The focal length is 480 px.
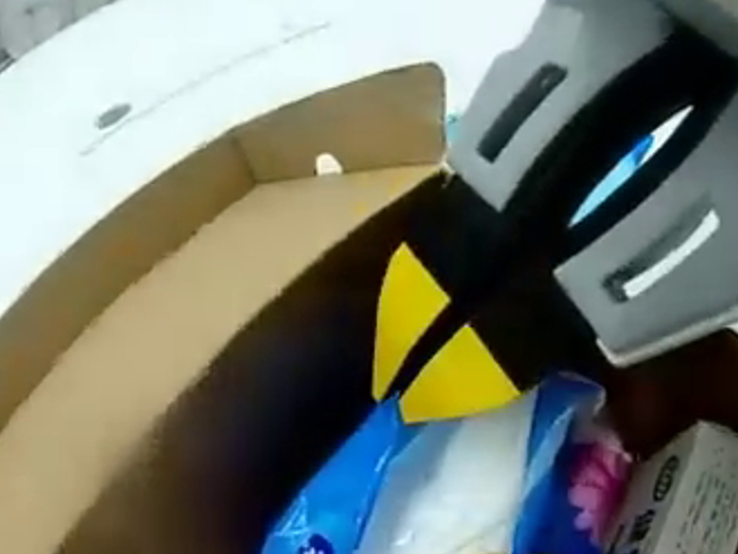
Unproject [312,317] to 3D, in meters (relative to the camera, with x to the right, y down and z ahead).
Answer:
(-0.017, 0.011, 0.139)

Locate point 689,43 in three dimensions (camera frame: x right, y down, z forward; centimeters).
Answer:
(5.7, -4.9, 6.8)

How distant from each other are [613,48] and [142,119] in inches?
15.88

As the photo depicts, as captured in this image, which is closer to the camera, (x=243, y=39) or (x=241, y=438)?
(x=241, y=438)

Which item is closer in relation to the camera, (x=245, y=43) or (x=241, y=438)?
(x=241, y=438)

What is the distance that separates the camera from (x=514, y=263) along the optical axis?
10.1 centimetres

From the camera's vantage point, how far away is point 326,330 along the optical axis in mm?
145

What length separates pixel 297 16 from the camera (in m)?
0.504

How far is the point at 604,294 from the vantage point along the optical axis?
0.084 meters

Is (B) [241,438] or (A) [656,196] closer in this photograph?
(A) [656,196]

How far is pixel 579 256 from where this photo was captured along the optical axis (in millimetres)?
87

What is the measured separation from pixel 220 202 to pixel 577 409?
22.1 cm

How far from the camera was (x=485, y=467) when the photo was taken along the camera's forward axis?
11.8 cm

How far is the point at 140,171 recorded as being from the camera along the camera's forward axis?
32.4 cm

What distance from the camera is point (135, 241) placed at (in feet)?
0.774

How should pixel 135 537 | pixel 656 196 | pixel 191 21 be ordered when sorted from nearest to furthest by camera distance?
pixel 656 196
pixel 135 537
pixel 191 21

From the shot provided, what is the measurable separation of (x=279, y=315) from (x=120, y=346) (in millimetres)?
88

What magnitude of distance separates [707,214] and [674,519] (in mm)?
90

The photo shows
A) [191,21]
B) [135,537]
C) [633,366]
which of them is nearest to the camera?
[135,537]

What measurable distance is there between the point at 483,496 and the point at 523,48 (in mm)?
113

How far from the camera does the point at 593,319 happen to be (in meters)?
0.086

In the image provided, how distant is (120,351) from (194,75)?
351 millimetres

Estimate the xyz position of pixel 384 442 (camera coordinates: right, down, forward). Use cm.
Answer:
(0.3, 4.6, 12.7)
